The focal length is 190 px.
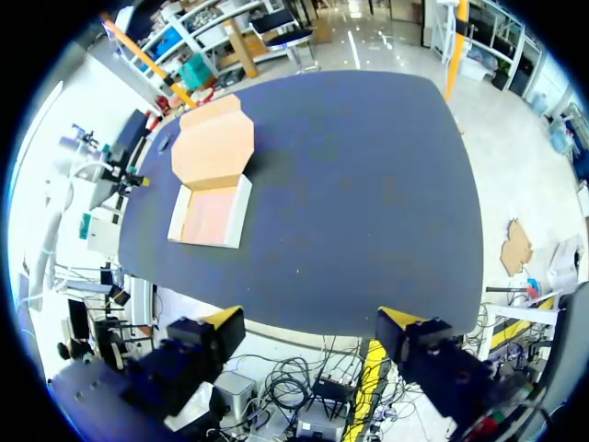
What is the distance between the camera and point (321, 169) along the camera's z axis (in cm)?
35.7

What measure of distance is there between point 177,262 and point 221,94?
2533 mm

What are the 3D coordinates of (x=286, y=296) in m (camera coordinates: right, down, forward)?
(-0.036, 0.104, 0.319)

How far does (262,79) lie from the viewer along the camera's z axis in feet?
5.58

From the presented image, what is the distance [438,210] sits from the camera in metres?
0.29

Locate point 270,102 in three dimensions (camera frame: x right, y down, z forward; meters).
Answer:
(-0.109, -0.387, 0.453)

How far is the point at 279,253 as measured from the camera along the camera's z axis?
13.36 inches

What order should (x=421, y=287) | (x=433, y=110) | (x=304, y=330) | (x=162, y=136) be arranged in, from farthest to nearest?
(x=162, y=136), (x=433, y=110), (x=304, y=330), (x=421, y=287)

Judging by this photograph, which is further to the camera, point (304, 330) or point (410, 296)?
point (304, 330)

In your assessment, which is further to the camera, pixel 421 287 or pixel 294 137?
pixel 294 137

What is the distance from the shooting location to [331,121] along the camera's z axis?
38.2 cm

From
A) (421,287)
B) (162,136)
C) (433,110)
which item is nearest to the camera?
(421,287)

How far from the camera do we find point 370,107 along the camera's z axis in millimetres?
370

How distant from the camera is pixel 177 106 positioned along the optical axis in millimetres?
1928

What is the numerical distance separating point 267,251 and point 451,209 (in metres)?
0.35

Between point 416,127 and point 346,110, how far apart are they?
168 mm

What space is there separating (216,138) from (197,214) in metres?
0.19

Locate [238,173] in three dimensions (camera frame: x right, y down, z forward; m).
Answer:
(-0.136, -0.124, 0.350)

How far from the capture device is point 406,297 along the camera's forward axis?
27.2 centimetres

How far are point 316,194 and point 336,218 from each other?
0.06 m

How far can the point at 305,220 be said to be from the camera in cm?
34.2

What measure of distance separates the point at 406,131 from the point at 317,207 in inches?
10.47
